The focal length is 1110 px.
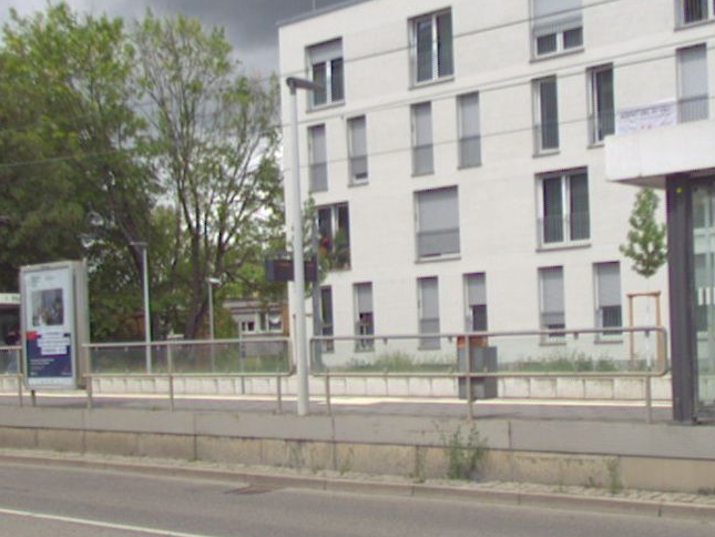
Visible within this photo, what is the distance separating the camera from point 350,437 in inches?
496

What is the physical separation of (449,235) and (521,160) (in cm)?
374

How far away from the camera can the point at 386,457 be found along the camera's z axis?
1233cm

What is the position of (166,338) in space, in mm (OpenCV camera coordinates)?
(-9903, 3549, 56791)

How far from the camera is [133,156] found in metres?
60.4

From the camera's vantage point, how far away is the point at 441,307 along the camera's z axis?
127 ft

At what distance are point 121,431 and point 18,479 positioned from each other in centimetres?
183

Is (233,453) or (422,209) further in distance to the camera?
(422,209)

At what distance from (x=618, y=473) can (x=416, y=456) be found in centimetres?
239

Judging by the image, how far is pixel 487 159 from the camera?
37.7 m

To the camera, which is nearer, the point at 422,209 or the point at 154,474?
the point at 154,474

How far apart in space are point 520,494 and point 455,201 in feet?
91.8

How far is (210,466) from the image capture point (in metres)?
14.1

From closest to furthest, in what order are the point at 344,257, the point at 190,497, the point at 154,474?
the point at 190,497
the point at 154,474
the point at 344,257

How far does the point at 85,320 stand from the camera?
53.3 feet

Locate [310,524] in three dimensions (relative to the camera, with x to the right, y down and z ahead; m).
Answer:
(-0.44, 2.37, 10.39)

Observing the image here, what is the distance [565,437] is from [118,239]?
4530cm

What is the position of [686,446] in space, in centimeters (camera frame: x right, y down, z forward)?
(300, 158, 1011)

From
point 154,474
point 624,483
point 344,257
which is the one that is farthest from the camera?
point 344,257

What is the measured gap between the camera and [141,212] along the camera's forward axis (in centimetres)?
6178

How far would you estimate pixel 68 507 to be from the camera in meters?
12.5

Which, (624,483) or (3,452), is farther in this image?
(3,452)

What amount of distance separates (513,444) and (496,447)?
0.74ft
